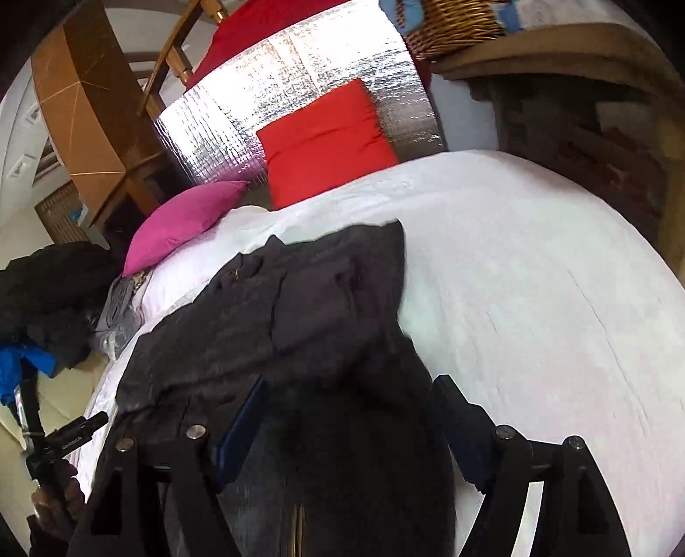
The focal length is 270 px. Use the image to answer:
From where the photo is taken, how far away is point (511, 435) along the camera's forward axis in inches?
2.35

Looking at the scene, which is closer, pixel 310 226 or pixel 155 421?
pixel 155 421

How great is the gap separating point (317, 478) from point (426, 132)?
97.5 centimetres

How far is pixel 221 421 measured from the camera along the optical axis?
73 millimetres

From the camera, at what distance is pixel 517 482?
4.2 cm

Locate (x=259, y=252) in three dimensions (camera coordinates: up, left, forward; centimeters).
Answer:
(4.9, 15.4, 48.4)

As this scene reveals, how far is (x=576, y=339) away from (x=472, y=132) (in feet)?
2.982

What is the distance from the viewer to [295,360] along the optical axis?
21.4 cm

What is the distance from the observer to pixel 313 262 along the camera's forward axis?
31.6 cm

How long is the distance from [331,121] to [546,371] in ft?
2.693

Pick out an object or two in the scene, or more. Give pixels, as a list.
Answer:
- wicker basket [456, 22]
- jacket [308, 302]

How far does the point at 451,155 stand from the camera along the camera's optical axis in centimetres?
55.1

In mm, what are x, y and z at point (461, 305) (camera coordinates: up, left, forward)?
(-23, -108, 228)

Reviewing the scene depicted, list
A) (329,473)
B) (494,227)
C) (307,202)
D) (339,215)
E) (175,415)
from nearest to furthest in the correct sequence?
(329,473) → (175,415) → (494,227) → (339,215) → (307,202)

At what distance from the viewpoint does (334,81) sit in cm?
72.8

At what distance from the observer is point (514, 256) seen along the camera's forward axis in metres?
0.243

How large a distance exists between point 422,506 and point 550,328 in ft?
0.543
